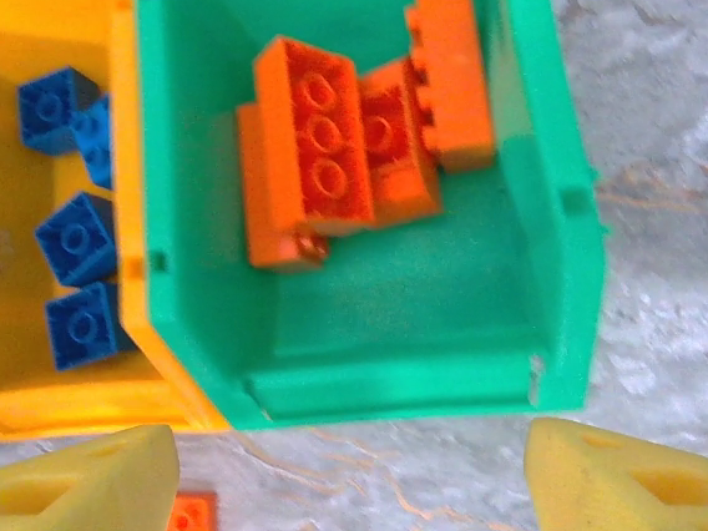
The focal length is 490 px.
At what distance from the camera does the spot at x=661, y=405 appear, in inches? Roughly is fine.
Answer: about 7 inches
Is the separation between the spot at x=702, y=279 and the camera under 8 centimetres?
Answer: no
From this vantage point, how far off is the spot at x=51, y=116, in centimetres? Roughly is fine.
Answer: about 23 centimetres
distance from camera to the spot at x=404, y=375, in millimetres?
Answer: about 153 millimetres
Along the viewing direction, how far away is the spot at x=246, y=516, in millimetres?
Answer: about 208 millimetres
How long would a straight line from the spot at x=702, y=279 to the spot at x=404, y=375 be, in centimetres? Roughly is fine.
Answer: about 11 centimetres
